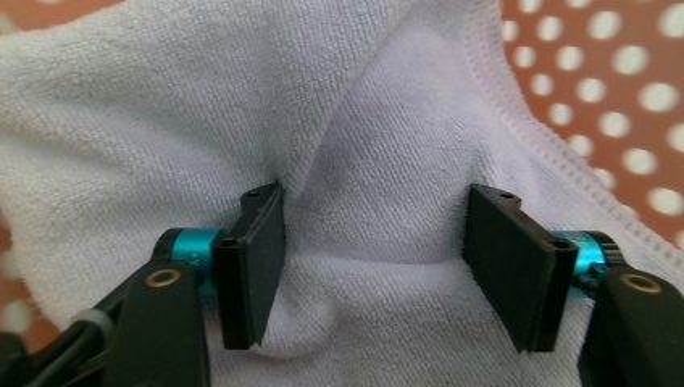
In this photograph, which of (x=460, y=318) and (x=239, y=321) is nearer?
(x=239, y=321)

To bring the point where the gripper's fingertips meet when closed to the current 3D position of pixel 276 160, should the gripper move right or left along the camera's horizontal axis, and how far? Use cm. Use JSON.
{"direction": "left", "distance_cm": 2.8}

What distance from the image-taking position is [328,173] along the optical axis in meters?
0.102

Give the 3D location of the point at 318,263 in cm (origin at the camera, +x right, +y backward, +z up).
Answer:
(-0.7, -10.3, -2.1)

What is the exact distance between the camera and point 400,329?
0.306 feet

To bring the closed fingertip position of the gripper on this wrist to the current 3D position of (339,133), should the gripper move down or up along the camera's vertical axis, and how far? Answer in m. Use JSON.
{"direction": "up", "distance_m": 0.024}

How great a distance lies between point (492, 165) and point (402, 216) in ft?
0.115

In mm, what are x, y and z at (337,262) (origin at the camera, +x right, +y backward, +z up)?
(-1, -102, -20)

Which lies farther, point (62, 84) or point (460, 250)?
point (460, 250)

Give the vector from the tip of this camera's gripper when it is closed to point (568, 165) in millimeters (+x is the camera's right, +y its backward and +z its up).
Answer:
(71, -11, 18)

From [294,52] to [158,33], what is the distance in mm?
35

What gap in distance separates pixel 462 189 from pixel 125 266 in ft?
0.323

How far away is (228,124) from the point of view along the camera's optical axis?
0.096 meters

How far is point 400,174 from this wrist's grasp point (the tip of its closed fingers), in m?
0.021

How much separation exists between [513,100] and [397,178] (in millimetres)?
81

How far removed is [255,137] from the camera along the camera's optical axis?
9.8cm

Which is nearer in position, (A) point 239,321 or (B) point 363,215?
(A) point 239,321

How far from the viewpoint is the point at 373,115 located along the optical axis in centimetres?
9.7

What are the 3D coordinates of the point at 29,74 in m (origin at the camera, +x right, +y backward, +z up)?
(-0.079, -0.088, 0.030)

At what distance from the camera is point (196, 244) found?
0.269 feet

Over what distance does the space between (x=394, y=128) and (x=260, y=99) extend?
37mm

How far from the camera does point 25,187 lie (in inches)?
3.53

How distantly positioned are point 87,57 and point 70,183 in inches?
1.28

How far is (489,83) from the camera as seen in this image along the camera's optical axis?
14.0cm

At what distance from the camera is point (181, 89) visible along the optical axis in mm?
93
